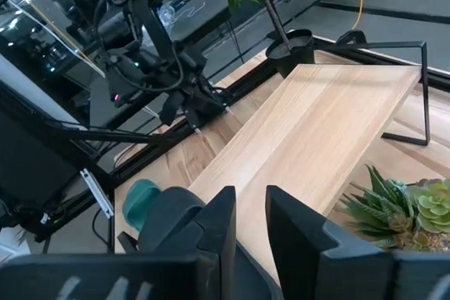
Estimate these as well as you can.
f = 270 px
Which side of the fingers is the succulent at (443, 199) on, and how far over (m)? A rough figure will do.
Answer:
0.23 right
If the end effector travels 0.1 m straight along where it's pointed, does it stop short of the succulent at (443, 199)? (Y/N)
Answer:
Y.
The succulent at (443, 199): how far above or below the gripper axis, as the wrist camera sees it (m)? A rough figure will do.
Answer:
0.10 down
